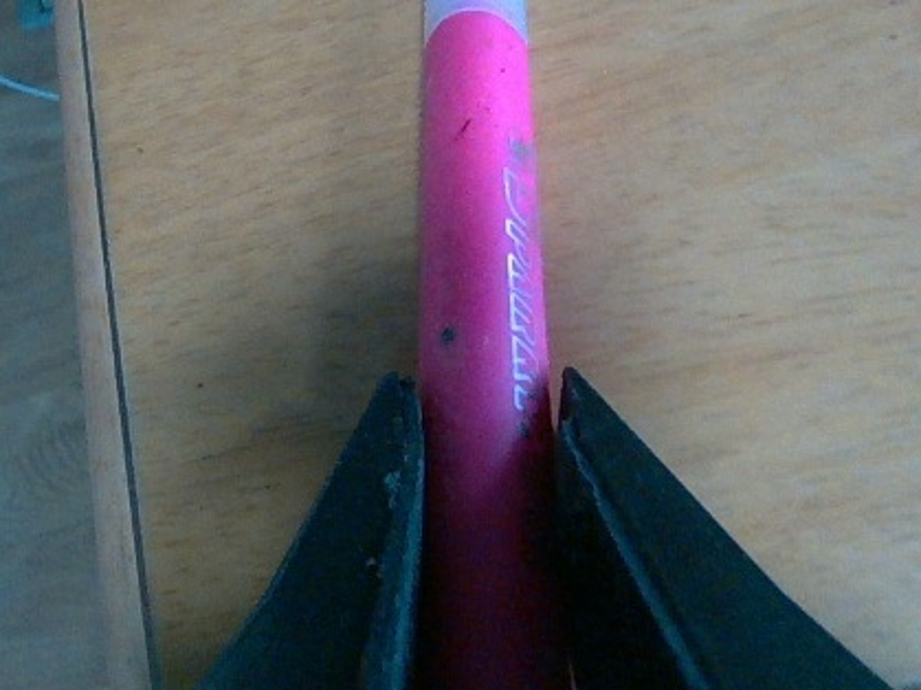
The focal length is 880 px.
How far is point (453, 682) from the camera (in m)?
0.079
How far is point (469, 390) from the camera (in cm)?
9.2
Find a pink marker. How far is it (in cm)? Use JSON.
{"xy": [491, 666], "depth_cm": 7.8}
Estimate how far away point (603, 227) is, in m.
0.123
